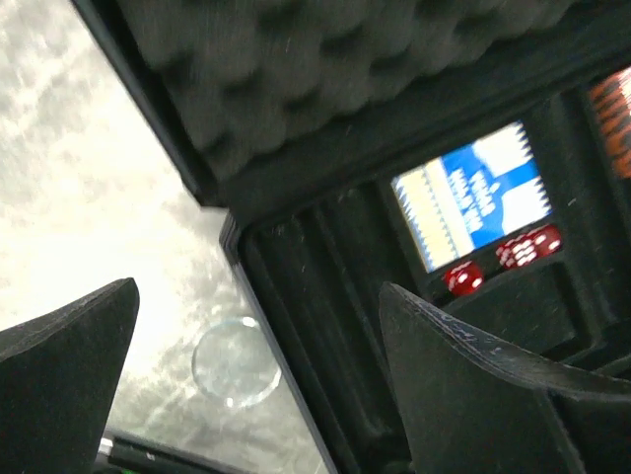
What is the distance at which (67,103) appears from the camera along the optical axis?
0.851 ft

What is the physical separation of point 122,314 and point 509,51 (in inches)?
9.79

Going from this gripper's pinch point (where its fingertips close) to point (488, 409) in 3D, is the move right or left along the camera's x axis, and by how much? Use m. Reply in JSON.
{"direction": "right", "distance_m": 0.050}

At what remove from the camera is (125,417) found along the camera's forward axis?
0.289 m

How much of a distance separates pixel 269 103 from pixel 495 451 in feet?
0.585

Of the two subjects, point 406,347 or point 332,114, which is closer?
point 406,347

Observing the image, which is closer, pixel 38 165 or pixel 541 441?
pixel 541 441

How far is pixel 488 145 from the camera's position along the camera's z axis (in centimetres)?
28.6

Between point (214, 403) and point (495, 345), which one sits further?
point (214, 403)

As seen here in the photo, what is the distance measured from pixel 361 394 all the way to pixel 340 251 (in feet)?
0.348

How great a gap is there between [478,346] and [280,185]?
6.26 inches

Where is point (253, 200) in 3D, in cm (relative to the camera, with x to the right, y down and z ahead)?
(-3.4, -2.0, 23.0)

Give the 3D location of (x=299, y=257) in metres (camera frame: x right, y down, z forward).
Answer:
(-0.012, 0.013, 0.284)

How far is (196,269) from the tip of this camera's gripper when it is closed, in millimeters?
152

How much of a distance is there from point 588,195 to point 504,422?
0.983 feet

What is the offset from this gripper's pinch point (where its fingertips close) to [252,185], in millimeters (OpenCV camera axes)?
(-13, -46, 81)

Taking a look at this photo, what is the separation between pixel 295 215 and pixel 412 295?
0.160m

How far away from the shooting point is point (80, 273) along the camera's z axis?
27.3cm

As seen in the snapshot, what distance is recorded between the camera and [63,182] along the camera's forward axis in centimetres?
26.4

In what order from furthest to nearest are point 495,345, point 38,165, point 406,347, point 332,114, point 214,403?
point 214,403, point 38,165, point 332,114, point 406,347, point 495,345

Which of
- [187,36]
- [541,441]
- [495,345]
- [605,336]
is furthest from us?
[605,336]

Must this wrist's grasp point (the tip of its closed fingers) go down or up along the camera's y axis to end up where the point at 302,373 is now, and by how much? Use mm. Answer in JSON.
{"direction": "down", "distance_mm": 68}

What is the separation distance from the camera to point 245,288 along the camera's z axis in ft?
0.802

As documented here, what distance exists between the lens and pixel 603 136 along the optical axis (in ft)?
0.988

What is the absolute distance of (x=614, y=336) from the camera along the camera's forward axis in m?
0.325

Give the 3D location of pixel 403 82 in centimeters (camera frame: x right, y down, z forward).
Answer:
(4.8, -8.5, 24.1)

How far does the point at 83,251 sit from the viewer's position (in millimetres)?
271
